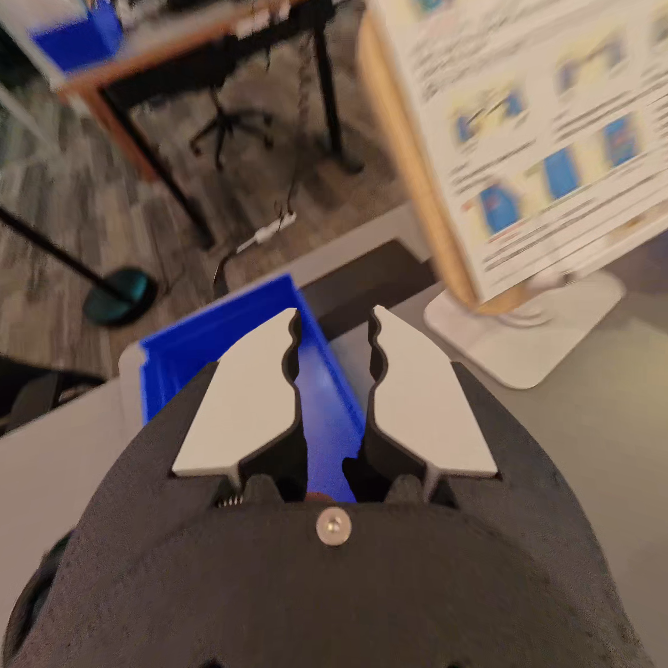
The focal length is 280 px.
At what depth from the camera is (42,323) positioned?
5.300 feet

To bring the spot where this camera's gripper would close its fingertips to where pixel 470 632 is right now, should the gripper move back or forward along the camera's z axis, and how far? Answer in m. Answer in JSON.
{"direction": "back", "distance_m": 0.105}

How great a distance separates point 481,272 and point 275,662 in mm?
229

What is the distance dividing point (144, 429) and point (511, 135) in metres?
0.271

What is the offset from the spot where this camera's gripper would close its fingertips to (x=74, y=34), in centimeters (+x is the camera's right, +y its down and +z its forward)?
(-81.1, -92.3, 73.1)

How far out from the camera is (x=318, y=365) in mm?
404

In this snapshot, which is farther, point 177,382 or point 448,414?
point 177,382

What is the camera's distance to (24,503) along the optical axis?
0.434 m

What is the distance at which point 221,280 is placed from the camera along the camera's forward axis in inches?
60.56

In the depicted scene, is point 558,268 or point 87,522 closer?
point 87,522

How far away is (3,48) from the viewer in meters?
3.267

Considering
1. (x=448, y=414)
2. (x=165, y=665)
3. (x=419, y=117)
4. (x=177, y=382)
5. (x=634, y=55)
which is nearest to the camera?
(x=165, y=665)

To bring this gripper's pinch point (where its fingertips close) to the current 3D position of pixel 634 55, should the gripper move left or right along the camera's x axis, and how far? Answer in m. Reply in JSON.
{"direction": "right", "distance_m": 0.220}

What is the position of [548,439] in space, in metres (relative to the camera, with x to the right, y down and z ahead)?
(0.240, 0.118, 0.313)

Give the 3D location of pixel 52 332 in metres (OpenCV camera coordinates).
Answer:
(-1.574, -0.011, 1.568)

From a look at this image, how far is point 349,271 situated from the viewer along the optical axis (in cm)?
47.9

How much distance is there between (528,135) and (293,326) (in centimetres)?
22.6

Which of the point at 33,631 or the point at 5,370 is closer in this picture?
the point at 33,631

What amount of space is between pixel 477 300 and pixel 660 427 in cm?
28.1

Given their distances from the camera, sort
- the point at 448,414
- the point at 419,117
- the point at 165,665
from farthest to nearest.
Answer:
1. the point at 419,117
2. the point at 448,414
3. the point at 165,665

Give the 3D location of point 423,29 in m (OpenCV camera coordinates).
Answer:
(0.055, -0.188, 0.173)

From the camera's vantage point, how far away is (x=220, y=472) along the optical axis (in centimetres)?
6.1

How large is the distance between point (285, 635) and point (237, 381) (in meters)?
0.058

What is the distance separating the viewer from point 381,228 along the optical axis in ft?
1.686

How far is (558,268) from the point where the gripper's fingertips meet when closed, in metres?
0.195

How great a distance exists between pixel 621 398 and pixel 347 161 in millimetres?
1898

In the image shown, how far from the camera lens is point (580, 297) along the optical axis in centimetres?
38.1
